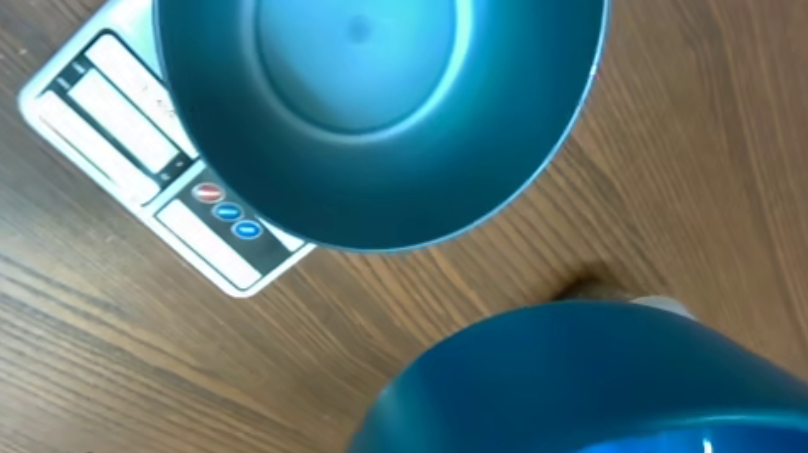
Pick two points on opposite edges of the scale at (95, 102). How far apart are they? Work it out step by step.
Actual size ≈ 15.3 cm
Edge pixels: (73, 36), (244, 295)
Apparent size = sqrt((244 - 73)^2 + (295 - 36)^2) = 310 px
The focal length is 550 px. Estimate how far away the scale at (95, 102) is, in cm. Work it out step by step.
Distance = focal length * actual size / apparent size = 550 * 15.3 / 310 = 27.1 cm
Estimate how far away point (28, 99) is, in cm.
25.2
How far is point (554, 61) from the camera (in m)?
0.23
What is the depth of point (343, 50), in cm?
25.6
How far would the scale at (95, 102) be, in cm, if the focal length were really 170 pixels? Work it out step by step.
Distance = focal length * actual size / apparent size = 170 * 15.3 / 310 = 8.4 cm
